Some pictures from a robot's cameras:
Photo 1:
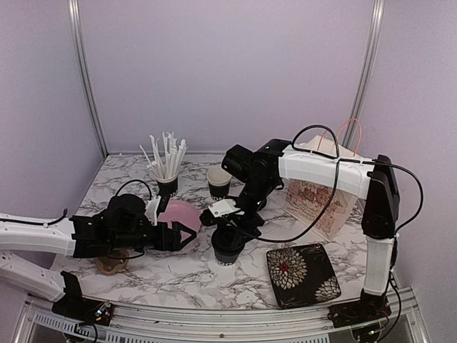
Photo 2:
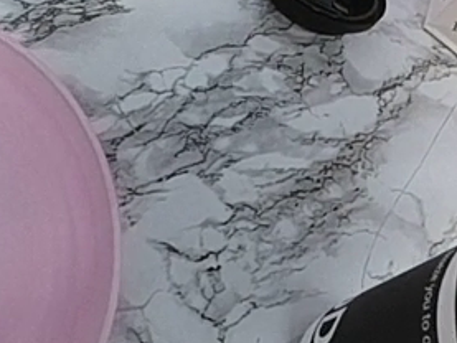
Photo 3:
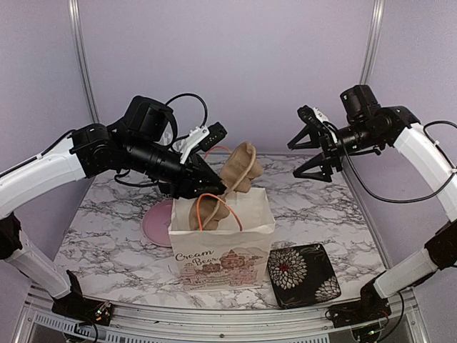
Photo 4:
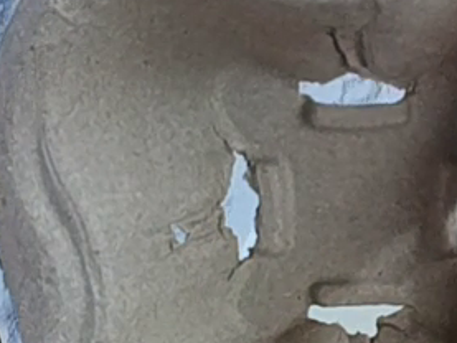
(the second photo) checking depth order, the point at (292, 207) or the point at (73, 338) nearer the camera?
point at (73, 338)
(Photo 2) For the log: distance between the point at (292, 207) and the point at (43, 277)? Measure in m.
0.129
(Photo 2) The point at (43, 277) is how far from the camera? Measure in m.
0.208
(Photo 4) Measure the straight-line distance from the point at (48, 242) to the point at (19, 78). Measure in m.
0.023
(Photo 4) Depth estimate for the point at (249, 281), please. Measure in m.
0.104
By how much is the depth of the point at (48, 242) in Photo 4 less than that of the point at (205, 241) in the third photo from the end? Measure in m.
0.175
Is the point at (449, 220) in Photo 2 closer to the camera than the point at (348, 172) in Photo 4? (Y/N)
N.
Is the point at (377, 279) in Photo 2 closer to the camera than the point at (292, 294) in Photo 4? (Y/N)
N.
